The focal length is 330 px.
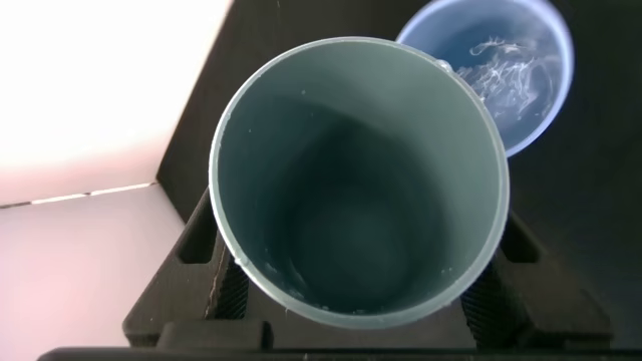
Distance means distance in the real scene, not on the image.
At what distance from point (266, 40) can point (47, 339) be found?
14.88 inches

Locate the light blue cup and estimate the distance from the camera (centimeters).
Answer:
(517, 69), 21.5 centimeters

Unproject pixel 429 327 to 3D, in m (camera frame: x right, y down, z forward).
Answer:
(0.100, 0.128, 0.279)

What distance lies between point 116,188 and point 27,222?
0.12 meters

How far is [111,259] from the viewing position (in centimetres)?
40.8

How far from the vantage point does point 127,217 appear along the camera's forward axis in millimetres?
457

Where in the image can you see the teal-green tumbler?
[357, 175]

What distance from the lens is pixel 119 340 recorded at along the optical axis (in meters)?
0.36

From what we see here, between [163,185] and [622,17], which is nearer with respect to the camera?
[622,17]

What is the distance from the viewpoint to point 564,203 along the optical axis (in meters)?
0.21

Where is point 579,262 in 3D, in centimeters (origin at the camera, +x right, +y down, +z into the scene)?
(17.4, 5.5, 21.1)

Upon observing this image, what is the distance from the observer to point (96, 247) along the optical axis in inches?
16.05

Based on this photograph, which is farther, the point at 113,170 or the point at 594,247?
the point at 113,170

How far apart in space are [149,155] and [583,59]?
0.50m

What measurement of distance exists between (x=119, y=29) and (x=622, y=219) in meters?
0.45

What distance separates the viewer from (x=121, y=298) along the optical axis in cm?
38.4

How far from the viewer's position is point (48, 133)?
1.204 ft

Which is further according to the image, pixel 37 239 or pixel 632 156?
pixel 37 239

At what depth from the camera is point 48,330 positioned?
1.079ft
